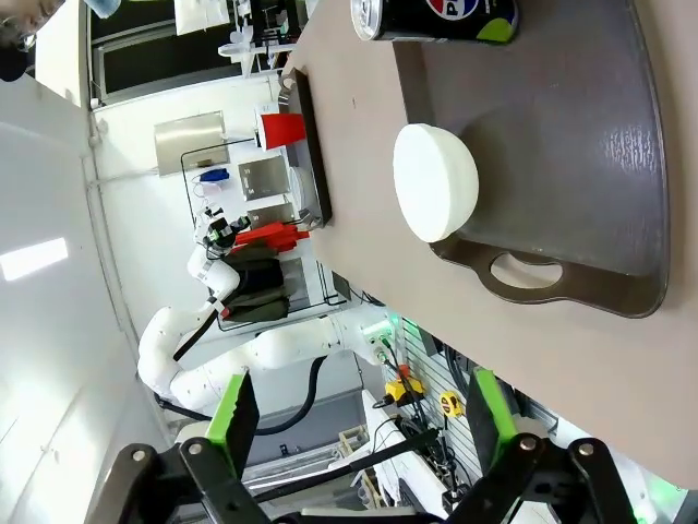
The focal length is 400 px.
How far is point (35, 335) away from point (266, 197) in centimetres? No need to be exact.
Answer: around 291 centimeters
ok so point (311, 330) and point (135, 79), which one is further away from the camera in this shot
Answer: point (135, 79)
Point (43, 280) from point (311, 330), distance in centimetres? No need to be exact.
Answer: around 245 centimeters
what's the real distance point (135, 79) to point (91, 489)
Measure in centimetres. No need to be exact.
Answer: around 409 centimeters
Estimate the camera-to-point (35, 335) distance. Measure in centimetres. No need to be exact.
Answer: around 200 centimeters
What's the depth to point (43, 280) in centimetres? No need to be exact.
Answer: around 227 centimeters
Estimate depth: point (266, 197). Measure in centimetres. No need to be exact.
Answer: around 436 centimeters
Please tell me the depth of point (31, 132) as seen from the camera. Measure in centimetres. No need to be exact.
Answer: around 219 centimeters
